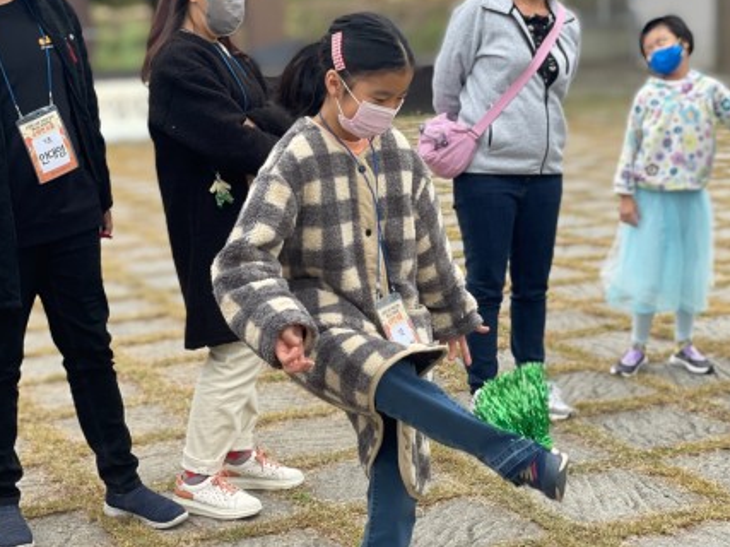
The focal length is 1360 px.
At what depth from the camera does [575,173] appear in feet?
36.6

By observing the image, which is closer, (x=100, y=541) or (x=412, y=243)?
(x=412, y=243)

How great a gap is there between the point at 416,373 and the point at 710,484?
1597 mm

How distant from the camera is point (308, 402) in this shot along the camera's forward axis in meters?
5.06

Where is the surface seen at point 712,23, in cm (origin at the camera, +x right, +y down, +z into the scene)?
(481, -347, 1880)

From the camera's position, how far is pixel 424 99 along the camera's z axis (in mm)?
4854

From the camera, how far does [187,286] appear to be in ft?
12.8

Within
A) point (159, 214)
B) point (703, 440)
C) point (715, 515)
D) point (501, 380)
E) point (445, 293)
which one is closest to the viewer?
point (501, 380)

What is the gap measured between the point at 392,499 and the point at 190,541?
1.09m

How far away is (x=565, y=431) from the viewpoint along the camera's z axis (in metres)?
4.60

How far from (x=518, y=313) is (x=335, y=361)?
2095 millimetres

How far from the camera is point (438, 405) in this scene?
2.61 metres

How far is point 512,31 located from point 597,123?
10.8m

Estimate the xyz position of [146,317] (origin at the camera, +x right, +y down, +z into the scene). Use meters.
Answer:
(-1.08, 0.22, 6.74)

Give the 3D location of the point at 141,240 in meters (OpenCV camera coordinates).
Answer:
(-1.49, -0.22, 9.14)

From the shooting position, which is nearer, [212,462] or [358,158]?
[358,158]

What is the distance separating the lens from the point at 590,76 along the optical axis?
2094 cm

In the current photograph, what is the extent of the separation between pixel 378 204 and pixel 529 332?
1926 millimetres

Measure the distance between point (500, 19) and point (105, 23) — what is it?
24799 mm

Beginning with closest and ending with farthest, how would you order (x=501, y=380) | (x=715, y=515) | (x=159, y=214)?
1. (x=501, y=380)
2. (x=715, y=515)
3. (x=159, y=214)

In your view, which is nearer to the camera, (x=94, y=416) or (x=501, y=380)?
(x=501, y=380)

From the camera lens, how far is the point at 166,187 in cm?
388

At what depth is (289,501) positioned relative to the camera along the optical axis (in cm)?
402
